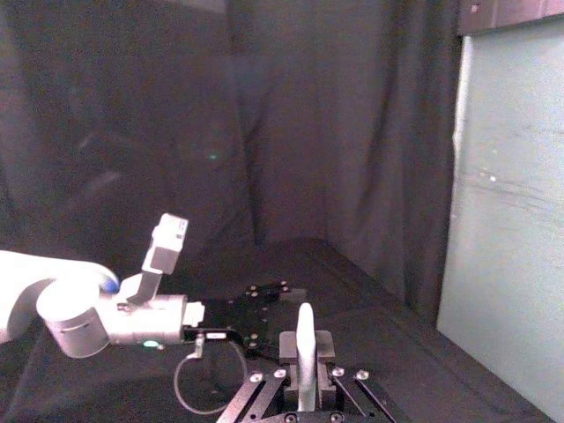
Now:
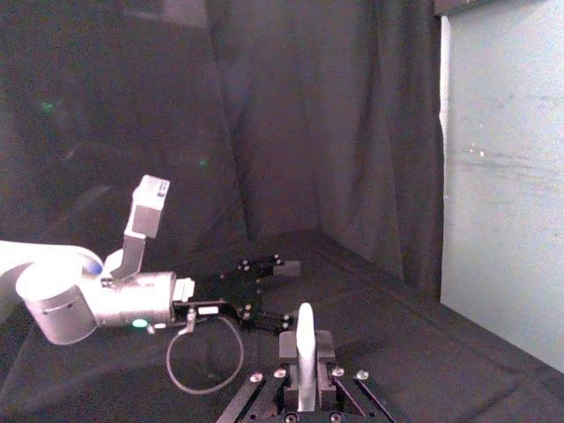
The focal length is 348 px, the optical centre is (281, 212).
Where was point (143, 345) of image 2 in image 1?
[149, 354]
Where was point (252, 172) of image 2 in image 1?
[262, 178]
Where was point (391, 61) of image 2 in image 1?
[410, 77]
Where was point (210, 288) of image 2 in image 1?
[219, 313]
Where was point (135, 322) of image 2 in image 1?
[146, 343]
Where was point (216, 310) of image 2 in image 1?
[223, 336]
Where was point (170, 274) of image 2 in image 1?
[182, 298]
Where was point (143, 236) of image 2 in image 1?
[159, 272]
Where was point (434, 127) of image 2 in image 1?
[447, 147]
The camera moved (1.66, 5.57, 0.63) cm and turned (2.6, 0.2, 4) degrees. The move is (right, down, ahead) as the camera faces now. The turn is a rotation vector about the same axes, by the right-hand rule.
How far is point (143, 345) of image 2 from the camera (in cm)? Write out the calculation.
In image 1: (149, 354)
Lens distortion: small
With the camera's turn undone = (149, 354) rotated by (-2.6, -0.2, -4) degrees = (156, 382)
Shift in y = 382 − 345 = 37 px
Pixels from centre = 382 − 212 = 170 px
Depth = (focal length × move down − pixels from centre × move ahead) ÷ shift = (348 × 5.57 − 170 × 0.63) ÷ 37 = (1938.36 − 107.1) ÷ 37 = 1831.26 ÷ 37 = 49.5 cm
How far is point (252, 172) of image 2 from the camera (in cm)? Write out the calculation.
In image 1: (262, 178)
Lens distortion: small
With the camera's turn undone = (262, 178) rotated by (-2.6, -0.2, -4) degrees = (259, 195)
Shift in y = 195 − 172 = 23 px
Pixels from centre = 195 − 212 = -17 px
Depth = (focal length × move down − pixels from centre × move ahead) ÷ shift = (348 × 5.57 − (-17) × 0.63) ÷ 23 = (1938.36 − (-10.71)) ÷ 23 = 1949.07 ÷ 23 = 84.7 cm
